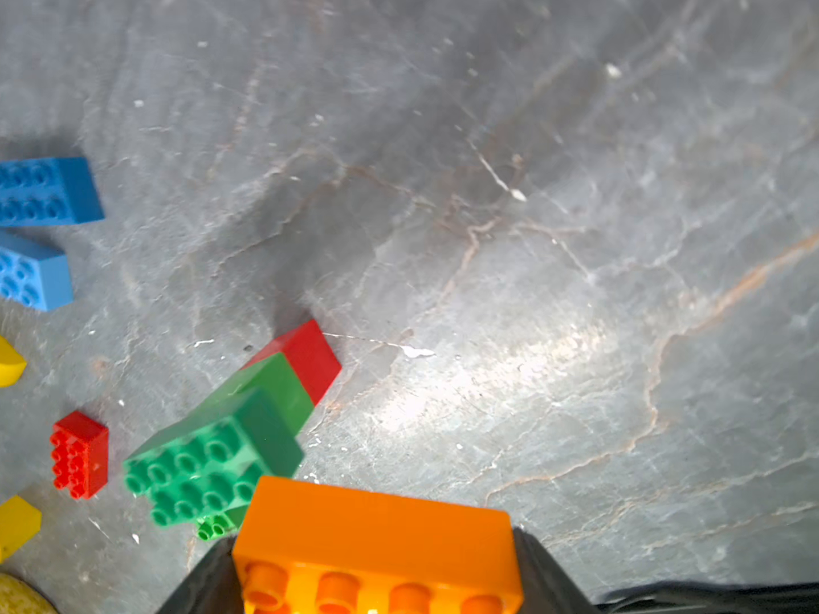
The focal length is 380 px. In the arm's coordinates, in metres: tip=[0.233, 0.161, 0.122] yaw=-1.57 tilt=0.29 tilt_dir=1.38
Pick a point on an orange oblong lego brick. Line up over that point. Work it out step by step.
Orange oblong lego brick: at (375, 560)
Going straight down, the gripper lands at: (379, 557)
Offset right in the image ≈ 0.002 m
Offset up in the image ≈ 0.009 m
Image right, in the arm's axes = (cos(yaw), sin(yaw)) = (cos(-1.57), sin(-1.57)) = (0.001, -1.000)
Image up, in the arm's axes = (-sin(yaw), cos(yaw)) = (1.000, 0.001)
Move = offset right × image right + offset up × image up = 0.002 × (0.001, -1.000) + 0.009 × (1.000, 0.001) = (0.009, -0.002) m
Target = tip + move = (0.233, 0.161) + (0.009, -0.002) = (0.242, 0.159) m
Distance to move = √(0.009² + (-0.002)²) = 0.009 m
Lined up before moving (within 0.02 m)? 0.009 < 0.02, so yes
